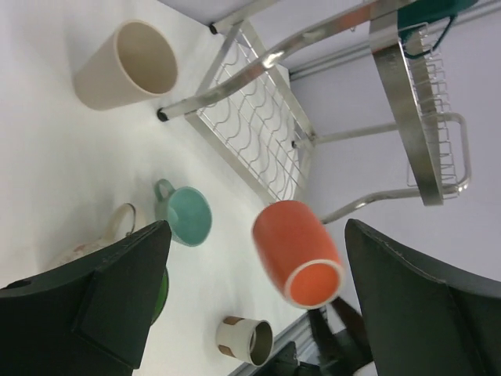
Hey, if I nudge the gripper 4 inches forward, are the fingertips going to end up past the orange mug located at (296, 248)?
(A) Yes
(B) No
(A) Yes
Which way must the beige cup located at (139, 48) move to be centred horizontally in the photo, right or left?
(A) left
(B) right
(B) right
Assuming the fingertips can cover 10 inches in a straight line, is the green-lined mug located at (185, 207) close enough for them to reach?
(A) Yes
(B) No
(B) No
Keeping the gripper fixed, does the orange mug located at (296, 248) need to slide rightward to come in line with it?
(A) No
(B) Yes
(A) No
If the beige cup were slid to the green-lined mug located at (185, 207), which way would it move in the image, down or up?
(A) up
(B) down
(B) down
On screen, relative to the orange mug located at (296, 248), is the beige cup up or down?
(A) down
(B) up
(B) up
